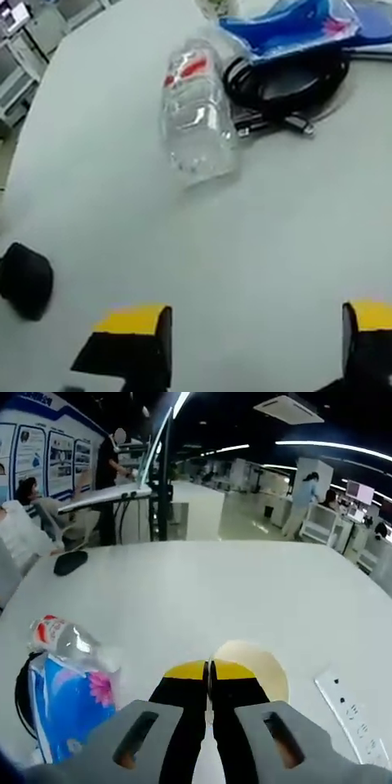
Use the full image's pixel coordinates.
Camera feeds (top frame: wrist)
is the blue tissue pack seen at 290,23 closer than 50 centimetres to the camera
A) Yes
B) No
A) Yes

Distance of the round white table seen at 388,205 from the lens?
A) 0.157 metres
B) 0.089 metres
A) 0.157 metres

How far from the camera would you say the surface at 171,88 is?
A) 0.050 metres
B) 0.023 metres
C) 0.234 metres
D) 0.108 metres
C) 0.234 metres

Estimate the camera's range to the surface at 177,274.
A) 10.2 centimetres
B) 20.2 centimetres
B) 20.2 centimetres

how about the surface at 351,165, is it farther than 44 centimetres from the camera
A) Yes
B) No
B) No

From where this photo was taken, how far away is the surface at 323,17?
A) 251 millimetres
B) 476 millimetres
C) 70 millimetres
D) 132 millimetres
A) 251 millimetres

